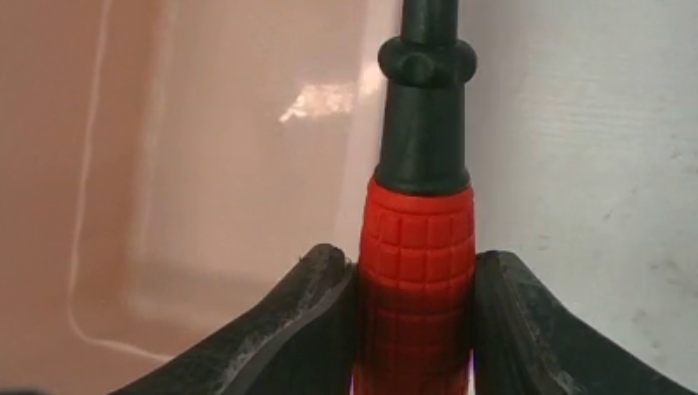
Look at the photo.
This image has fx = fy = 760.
From the camera's viewpoint, the closer of pixel <624, 331> and pixel <216, 44> is pixel <624, 331>.
A string stretched from pixel <63, 166> to pixel <603, 6> would measure 29 centimeters.
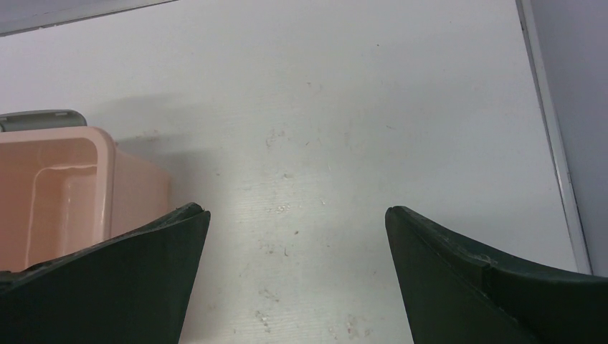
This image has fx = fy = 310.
From the camera's viewpoint, the closer of pixel <468, 41> and pixel <15, 51> is pixel <468, 41>.
A string stretched from pixel <383, 70> to pixel <301, 173> would measure 17 centimeters.
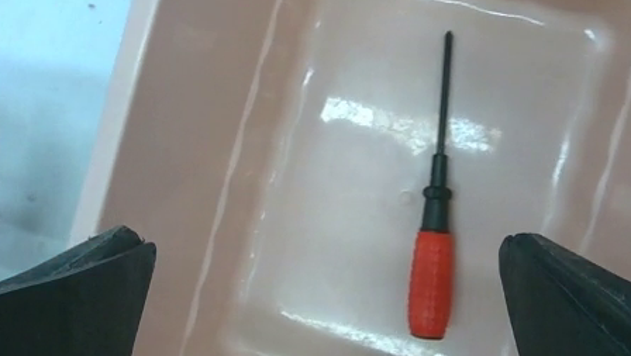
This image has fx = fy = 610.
From the camera's viewpoint, the closer of pixel <140, 147> and pixel <320, 42> is pixel <140, 147>.
A string stretched from pixel <140, 147> to pixel <147, 76> would measure 3 centimeters.
